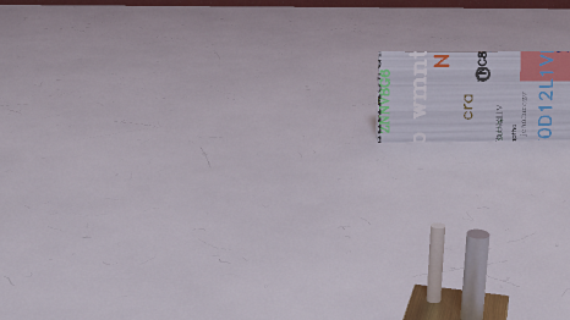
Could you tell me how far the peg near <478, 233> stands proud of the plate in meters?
0.03 m

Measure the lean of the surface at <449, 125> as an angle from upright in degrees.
12°

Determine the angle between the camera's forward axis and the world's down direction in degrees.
70°

